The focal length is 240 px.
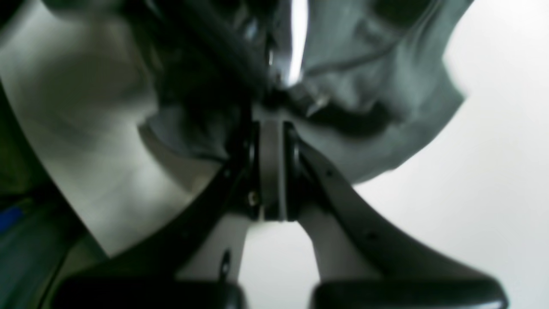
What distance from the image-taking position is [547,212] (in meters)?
0.32

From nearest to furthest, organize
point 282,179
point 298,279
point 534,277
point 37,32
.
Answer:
1. point 282,179
2. point 37,32
3. point 298,279
4. point 534,277

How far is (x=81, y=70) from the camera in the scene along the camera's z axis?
15.3 centimetres

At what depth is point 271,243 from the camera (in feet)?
0.71

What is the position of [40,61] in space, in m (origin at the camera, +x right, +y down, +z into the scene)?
(-0.148, -0.059, 0.146)

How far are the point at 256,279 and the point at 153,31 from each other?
0.711ft

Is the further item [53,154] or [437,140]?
[437,140]

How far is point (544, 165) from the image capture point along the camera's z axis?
300 mm

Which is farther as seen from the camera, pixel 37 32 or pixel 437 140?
pixel 437 140

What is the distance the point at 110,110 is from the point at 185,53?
67 millimetres

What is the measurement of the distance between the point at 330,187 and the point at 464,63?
9.96 inches

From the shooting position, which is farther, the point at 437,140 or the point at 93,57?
the point at 437,140

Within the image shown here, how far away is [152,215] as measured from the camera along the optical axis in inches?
7.29

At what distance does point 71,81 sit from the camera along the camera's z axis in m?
0.15

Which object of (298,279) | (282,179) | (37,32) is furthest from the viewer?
(298,279)

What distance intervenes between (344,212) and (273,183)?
0.04 metres

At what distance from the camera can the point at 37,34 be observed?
0.468 feet

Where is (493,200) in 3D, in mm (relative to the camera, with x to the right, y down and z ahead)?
(272, 57, 289)

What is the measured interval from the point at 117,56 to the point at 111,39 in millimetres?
10

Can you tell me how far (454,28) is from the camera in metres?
0.21

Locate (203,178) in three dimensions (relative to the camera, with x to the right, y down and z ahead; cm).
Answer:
(-5.7, 1.9, 18.8)

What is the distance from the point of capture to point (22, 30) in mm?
140

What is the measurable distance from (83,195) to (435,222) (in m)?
0.34
